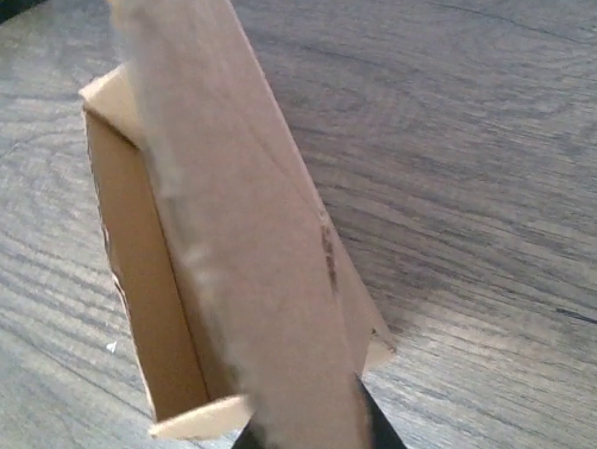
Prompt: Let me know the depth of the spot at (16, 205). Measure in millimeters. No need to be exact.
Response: ~310 millimeters

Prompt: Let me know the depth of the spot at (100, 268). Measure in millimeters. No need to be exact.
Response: ~277 millimeters

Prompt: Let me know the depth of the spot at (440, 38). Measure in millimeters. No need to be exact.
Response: ~251 millimeters

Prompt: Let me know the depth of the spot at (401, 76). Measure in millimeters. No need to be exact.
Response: ~252 millimeters

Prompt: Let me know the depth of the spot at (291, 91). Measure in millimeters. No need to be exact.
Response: ~270 millimeters

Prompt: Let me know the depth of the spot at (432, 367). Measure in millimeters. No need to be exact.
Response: ~209 millimeters

